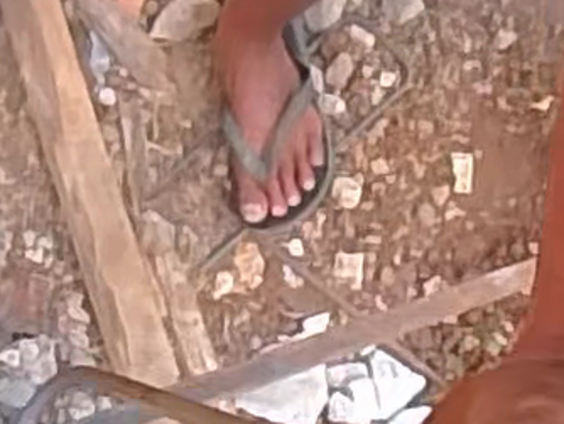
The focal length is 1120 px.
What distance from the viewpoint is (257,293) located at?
1286mm

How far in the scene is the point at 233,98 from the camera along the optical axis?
1.26 metres

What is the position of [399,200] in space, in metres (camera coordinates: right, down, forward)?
(0.135, -0.014, 1.300)

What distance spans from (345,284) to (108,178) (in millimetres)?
297

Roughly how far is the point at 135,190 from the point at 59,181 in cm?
8.7

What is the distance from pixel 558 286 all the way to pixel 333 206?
1.00 m

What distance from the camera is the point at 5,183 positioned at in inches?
52.02

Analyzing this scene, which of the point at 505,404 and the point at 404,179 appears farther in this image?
the point at 404,179

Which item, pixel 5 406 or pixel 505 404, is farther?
pixel 5 406

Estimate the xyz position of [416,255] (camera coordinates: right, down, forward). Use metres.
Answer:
(0.152, 0.050, 1.287)

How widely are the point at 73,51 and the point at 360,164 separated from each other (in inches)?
14.30

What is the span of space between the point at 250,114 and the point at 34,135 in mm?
262

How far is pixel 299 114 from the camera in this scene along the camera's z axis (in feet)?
4.21

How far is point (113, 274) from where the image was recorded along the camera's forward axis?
1242 mm

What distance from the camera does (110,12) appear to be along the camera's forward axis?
1341 millimetres

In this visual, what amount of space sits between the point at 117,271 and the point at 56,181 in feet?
0.42

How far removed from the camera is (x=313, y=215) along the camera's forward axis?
129.2 cm

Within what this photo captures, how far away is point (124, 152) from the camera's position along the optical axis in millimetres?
1293

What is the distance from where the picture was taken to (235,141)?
1.26m

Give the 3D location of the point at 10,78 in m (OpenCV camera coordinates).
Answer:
(-0.328, -0.162, 1.344)
